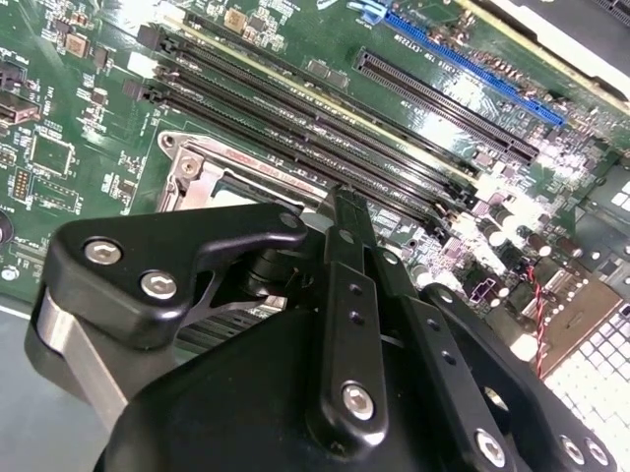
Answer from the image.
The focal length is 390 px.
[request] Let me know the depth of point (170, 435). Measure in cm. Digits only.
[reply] 5.3
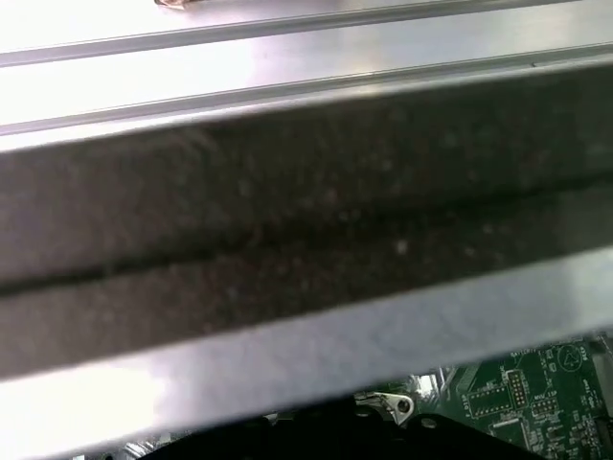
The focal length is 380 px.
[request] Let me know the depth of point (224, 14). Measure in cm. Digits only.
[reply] 20.8
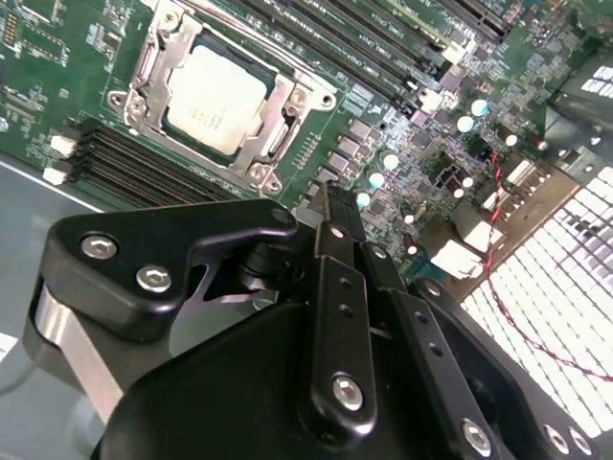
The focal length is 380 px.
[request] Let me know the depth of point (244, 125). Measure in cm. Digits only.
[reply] 19.3
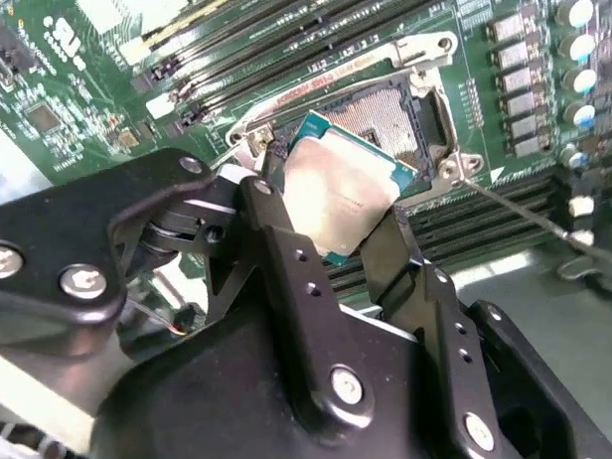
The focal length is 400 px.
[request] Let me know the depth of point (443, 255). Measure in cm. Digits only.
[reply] 21.0
